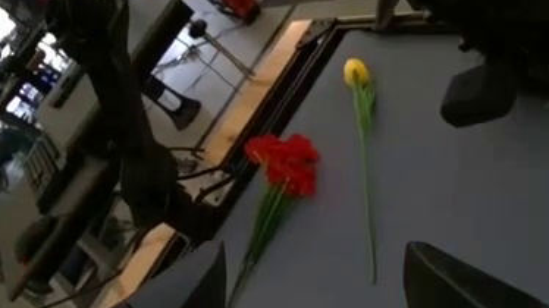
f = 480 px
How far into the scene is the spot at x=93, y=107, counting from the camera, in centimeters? 99.8 centimeters
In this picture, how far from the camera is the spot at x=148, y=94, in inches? 129.1 inches
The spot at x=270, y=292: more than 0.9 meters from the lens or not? No
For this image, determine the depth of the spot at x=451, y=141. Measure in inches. 19.3 inches
